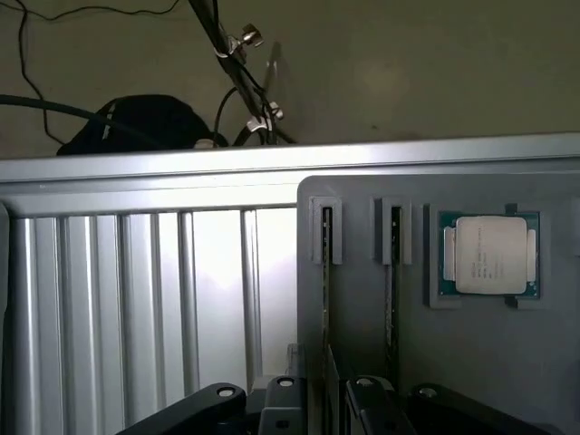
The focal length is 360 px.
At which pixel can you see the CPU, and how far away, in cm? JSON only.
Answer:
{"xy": [489, 255], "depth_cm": 19.1}

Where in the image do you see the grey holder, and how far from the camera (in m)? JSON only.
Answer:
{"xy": [507, 362], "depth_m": 0.202}

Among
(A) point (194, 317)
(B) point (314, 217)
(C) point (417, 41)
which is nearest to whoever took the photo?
(B) point (314, 217)

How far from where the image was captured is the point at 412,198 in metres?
0.20

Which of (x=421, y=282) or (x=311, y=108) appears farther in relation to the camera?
(x=311, y=108)

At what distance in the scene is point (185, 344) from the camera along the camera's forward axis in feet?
0.72

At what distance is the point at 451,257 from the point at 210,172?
149 millimetres

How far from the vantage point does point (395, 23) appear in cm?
107.7

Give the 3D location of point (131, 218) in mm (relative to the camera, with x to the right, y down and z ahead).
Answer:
(-99, -2, 223)

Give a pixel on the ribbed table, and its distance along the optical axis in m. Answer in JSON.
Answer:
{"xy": [136, 300], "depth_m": 0.221}

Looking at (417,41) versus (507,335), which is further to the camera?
(417,41)

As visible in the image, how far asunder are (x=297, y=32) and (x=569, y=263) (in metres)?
1.08

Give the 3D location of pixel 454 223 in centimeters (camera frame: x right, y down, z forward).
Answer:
(9.0, 0.1, 19.4)

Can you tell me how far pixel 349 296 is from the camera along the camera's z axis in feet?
0.67

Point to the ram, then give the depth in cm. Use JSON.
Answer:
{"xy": [324, 290], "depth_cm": 19.3}

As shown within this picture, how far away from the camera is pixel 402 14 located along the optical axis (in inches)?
42.39

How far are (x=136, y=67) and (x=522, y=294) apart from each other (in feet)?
4.02

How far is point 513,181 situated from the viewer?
0.668ft

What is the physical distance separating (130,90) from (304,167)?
3.606 feet

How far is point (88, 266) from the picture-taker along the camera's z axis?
22.3 cm

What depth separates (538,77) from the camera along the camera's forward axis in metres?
1.05
